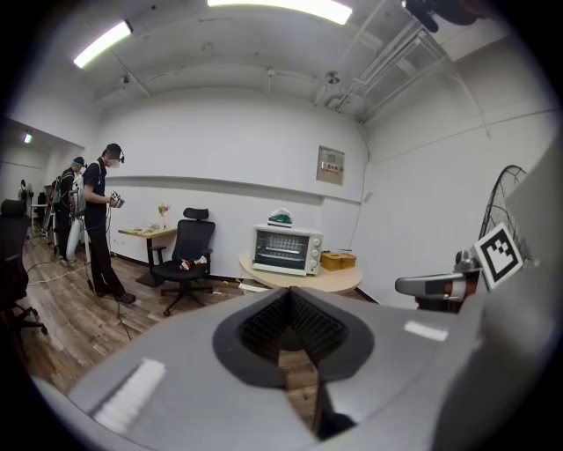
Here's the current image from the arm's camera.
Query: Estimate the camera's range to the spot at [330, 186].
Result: About 1827 mm
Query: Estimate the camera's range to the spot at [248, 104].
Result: About 1518 mm
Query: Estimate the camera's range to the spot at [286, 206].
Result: About 1864 mm
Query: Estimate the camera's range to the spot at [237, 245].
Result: About 1775 mm
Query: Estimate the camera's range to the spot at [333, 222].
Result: About 1922 mm
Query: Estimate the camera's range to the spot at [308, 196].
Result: About 1908 mm
